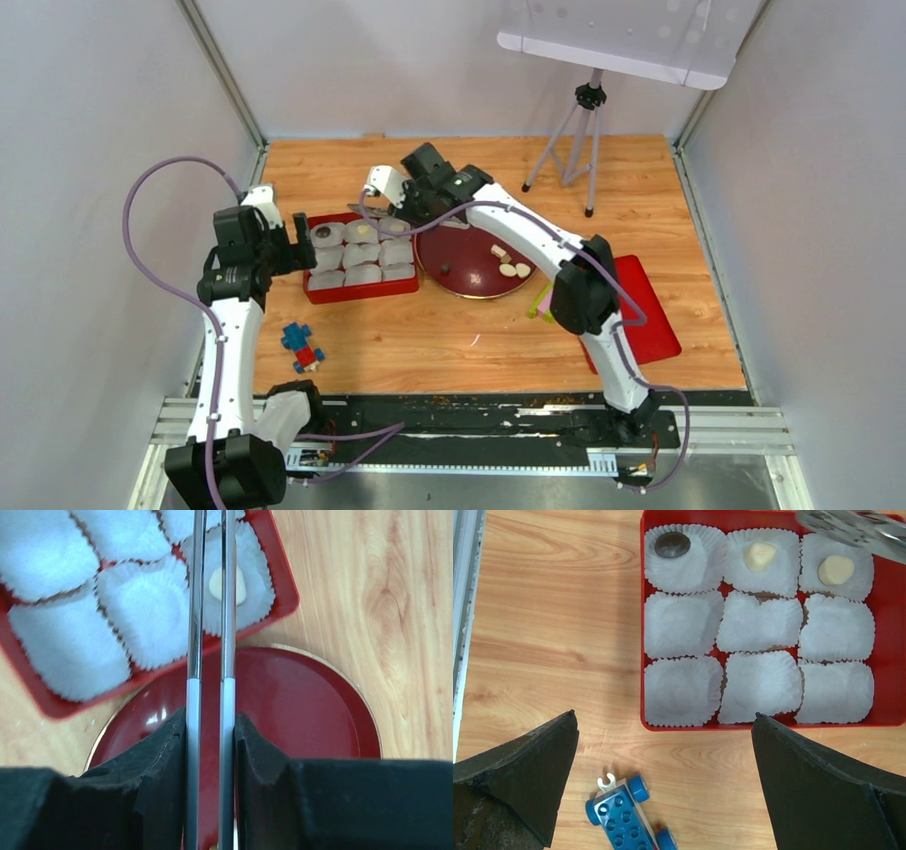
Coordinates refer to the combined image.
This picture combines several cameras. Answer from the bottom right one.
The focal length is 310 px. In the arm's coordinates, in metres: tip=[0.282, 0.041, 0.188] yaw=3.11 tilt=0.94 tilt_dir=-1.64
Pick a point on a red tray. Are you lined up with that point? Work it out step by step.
Red tray: at (897, 652)
Where the gripper would land if lowered vertically: (656, 707)
Error right in the image ≈ 0.232 m
Error up in the image ≈ 0.057 m
Image right, in the arm's axes = (cos(yaw), sin(yaw)) = (cos(3.11), sin(3.11)) = (-1.000, 0.032)
Image up, in the arm's axes = (-sin(yaw), cos(yaw)) = (-0.032, -1.000)
Move = error right * image right + error up * image up = 0.232 * (-1.000, 0.032) + 0.057 * (-0.032, -1.000) = (-0.234, -0.050) m
Target = tip + move = (0.282, 0.041) + (-0.234, -0.050) = (0.048, -0.009) m
Distance to move = sqrt((-0.234)^2 + (-0.050)^2) = 0.239 m
Lined up (within 0.02 m)? 0.239 >= 0.02, so no
